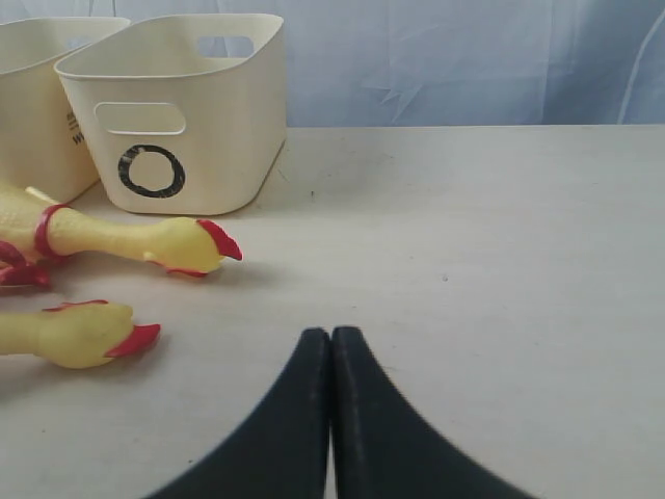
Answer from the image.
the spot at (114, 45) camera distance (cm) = 54.1
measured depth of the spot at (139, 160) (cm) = 47.2
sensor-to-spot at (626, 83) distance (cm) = 73.9
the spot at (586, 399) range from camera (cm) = 31.4
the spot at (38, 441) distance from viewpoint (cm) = 30.6
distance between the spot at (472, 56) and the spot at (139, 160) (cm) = 49.8
